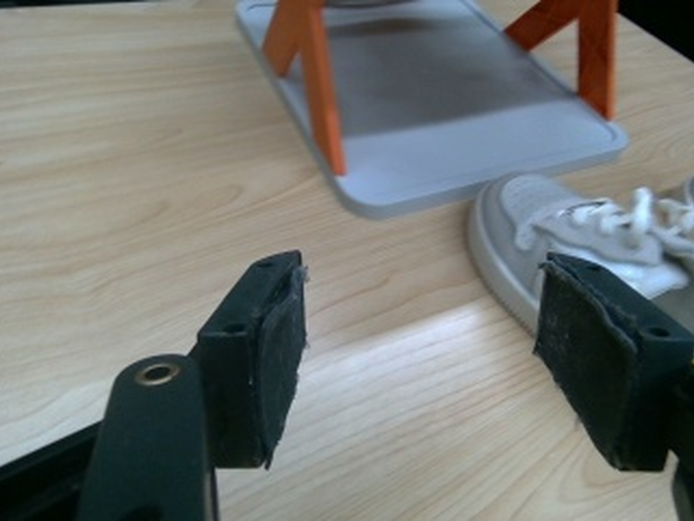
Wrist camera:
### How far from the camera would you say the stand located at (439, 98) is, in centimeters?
35.6 cm

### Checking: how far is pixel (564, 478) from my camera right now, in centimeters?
19.8 cm

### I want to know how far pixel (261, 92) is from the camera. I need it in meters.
0.345 m

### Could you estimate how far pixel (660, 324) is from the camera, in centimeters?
6.9 cm

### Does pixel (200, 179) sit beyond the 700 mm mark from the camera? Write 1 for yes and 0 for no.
0

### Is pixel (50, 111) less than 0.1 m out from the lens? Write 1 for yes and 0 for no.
0

